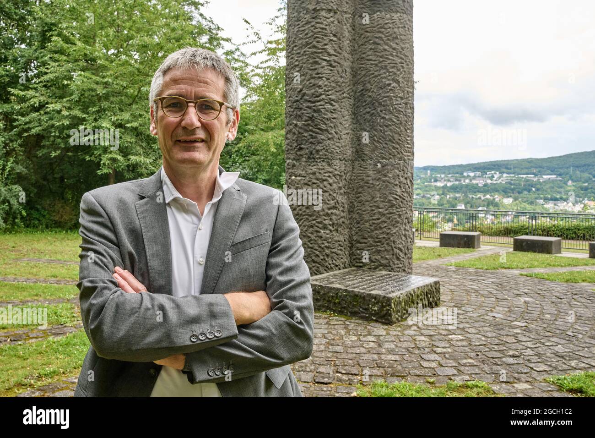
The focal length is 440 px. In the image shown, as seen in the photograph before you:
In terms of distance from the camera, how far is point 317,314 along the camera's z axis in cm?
589

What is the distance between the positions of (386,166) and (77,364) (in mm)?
4957

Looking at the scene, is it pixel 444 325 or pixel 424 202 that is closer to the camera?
pixel 444 325

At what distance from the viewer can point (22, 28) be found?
19.0 meters

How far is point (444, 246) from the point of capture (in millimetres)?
15109

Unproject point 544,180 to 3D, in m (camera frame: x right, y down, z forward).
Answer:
(12.14, -1.88, 21.70)

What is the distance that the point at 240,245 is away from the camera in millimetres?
1782

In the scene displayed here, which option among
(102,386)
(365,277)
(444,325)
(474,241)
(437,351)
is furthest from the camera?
(474,241)

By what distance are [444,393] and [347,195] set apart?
3.99m

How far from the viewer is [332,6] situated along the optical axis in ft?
21.9

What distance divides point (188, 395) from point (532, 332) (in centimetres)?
480

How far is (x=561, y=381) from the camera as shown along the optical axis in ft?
12.3

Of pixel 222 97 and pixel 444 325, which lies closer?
pixel 222 97

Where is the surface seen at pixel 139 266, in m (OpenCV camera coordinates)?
(-0.61, 0.18, 1.72)

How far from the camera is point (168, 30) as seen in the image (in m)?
17.3

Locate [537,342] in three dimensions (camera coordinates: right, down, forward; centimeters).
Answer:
(264, 136, 486)

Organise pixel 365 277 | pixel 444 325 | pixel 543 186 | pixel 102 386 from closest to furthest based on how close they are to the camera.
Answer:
pixel 102 386, pixel 444 325, pixel 365 277, pixel 543 186

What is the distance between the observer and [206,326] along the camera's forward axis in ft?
5.13

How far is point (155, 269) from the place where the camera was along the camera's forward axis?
5.56 feet

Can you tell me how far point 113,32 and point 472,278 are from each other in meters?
15.6

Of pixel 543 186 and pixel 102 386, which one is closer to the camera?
pixel 102 386

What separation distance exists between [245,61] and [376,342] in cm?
1700

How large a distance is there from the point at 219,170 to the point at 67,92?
59.9ft
